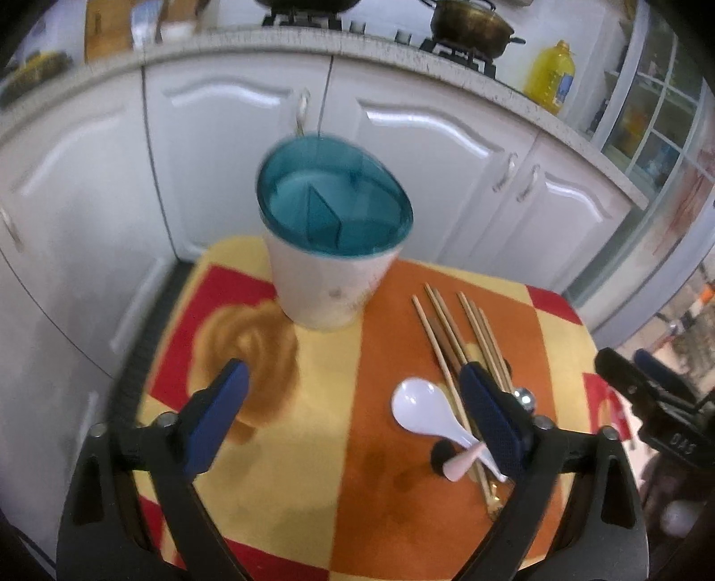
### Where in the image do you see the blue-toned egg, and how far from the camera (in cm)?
I can't find the blue-toned egg in this picture.

### Checking: how far is pixel (256,517) from my camera right now, in cm? Reply in plain English.
It's about 14.7 centimetres away.

### Check whether the camera can see a white spoon. True or false?
True

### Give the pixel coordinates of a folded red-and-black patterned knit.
I'd need a view that shows the folded red-and-black patterned knit, and this one doesn't.

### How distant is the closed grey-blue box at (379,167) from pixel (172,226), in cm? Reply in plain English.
I can't find the closed grey-blue box in this picture.

### Camera-to-pixel (503,443) range, in cm? Reply in plain English.
Somewhere near 7.0 centimetres.

